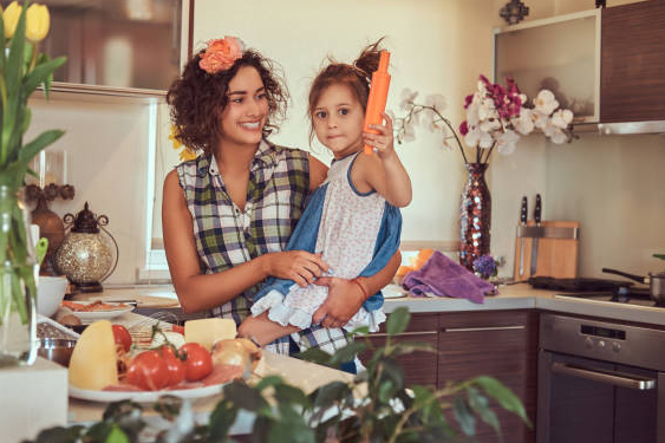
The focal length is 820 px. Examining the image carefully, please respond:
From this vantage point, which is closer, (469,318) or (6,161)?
(6,161)

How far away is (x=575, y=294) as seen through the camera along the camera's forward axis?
10.1ft

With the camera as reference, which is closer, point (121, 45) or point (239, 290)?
point (239, 290)

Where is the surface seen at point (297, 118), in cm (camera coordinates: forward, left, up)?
(343, 15, 43)

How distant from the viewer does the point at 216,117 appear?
187 cm

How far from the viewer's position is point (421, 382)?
2.86 metres

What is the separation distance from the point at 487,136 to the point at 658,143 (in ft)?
2.34

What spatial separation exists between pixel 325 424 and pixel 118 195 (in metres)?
2.45

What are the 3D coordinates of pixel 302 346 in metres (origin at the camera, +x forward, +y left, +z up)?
(1.87, 0.07, -0.28)

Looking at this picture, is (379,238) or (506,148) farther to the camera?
(506,148)

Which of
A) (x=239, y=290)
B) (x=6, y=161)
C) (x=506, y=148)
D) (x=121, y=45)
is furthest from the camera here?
(x=506, y=148)

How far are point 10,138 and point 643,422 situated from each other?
94.9 inches

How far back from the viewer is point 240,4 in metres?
3.27

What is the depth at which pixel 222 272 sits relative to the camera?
1840 millimetres

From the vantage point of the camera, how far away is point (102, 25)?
106 inches

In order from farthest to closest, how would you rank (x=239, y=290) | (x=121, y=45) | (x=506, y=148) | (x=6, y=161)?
(x=506, y=148)
(x=121, y=45)
(x=239, y=290)
(x=6, y=161)

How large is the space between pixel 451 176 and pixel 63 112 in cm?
172

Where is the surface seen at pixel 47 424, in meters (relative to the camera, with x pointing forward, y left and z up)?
(0.90, 0.31, -0.22)

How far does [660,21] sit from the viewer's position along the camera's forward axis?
300cm

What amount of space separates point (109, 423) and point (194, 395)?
0.31 m

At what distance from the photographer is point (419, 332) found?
112 inches

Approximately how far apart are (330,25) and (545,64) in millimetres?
917

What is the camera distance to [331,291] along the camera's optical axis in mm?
1820
